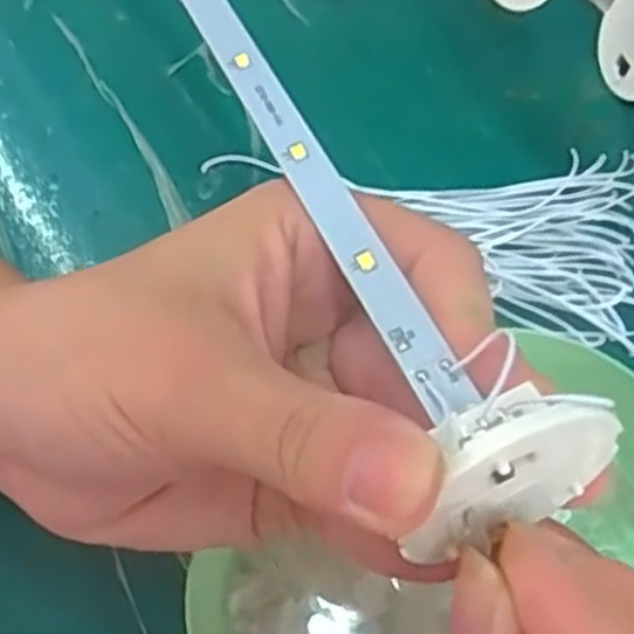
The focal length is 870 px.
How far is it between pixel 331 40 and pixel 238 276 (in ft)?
0.725

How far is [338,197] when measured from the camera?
0.177 metres

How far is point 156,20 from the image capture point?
34.5 centimetres

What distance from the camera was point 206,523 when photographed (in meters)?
0.190

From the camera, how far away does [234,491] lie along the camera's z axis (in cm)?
18.8

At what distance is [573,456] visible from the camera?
0.133m

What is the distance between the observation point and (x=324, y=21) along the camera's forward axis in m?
0.365

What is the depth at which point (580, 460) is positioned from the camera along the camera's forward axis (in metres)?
0.137

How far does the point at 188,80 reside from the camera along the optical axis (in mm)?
337

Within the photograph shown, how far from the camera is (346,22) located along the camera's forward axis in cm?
36.5

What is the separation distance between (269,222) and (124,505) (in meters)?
0.069

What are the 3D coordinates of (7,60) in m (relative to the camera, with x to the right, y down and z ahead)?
(-0.118, -0.096, 0.339)

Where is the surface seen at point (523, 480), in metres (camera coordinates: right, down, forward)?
(0.032, 0.026, 0.132)

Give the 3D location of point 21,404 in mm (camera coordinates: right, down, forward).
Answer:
(-55, 17, 160)

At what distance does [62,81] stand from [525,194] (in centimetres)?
17.5
